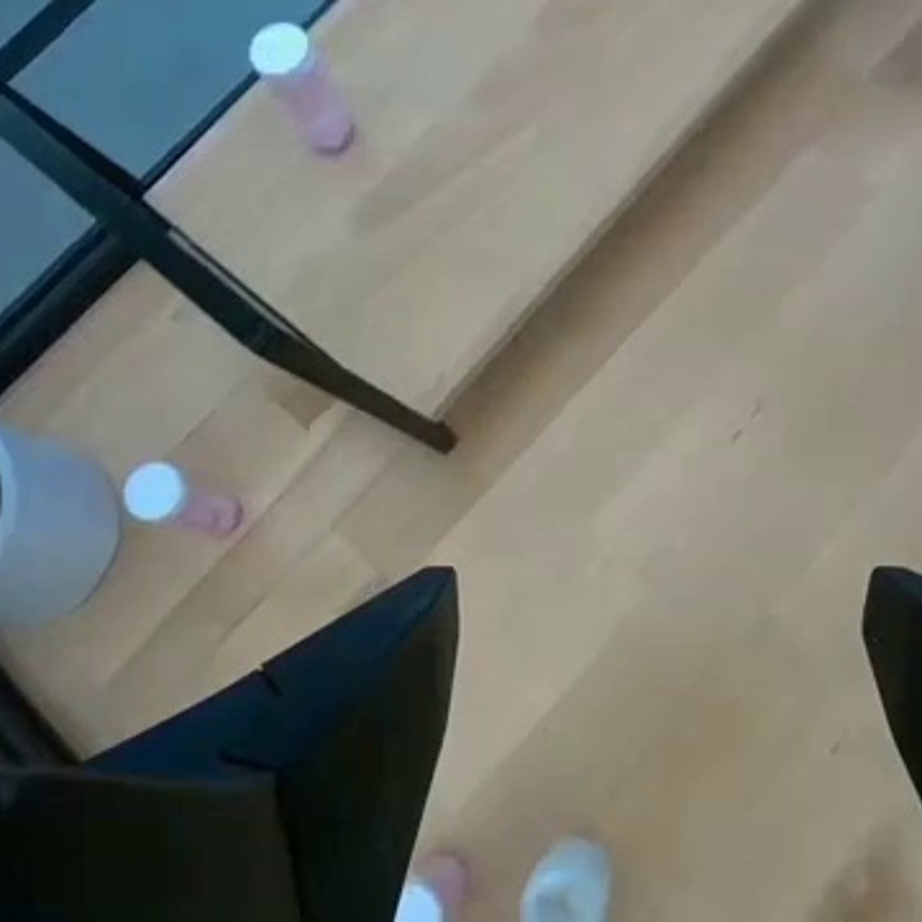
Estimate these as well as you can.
Along the gripper's pointing direction, would the small whitish translucent cylinder near (x=162, y=500) lie beyond a 50 centimeters advance?
Options: No | Yes
=> No
Does aligning the hand with the small whitish translucent cylinder near (x=162, y=500) involve moving right?
Options: Yes | No
=> No
